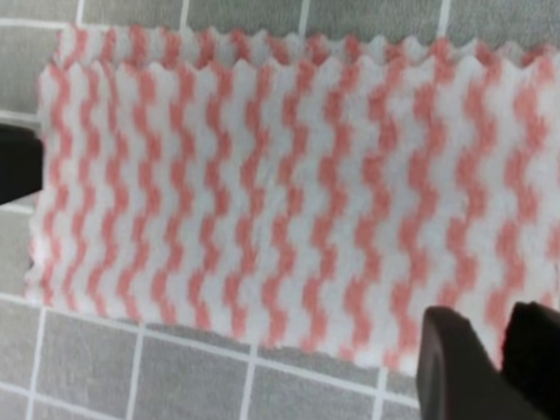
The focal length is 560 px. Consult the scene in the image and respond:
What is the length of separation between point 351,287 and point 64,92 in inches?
5.56

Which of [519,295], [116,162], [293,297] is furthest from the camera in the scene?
[116,162]

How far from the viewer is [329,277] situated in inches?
7.84

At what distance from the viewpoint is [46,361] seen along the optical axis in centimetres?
23.5

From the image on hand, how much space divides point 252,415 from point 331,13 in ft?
0.49

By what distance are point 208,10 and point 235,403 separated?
149 millimetres

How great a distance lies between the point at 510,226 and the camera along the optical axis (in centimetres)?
18.2

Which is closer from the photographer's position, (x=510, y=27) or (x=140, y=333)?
(x=510, y=27)

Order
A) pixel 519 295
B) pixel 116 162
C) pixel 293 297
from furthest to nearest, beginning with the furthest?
1. pixel 116 162
2. pixel 293 297
3. pixel 519 295

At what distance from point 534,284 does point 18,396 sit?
21.1 cm

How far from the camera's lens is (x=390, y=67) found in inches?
7.63

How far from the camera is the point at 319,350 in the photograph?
20.0cm

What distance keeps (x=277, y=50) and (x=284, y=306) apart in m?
0.09

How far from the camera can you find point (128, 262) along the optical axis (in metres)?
0.22

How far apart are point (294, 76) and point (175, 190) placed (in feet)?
0.20

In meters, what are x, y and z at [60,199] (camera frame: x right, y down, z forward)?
(-0.092, -0.004, 0.232)

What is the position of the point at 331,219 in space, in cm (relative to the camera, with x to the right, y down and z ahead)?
(1.8, 0.3, 19.9)

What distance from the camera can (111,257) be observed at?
224 mm

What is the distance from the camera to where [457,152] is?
18.7 centimetres

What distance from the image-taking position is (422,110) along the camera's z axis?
0.626ft

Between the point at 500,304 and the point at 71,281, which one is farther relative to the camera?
the point at 71,281

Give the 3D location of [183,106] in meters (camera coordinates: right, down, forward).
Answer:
(-0.037, -0.040, 0.215)

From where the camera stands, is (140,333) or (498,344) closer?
(498,344)
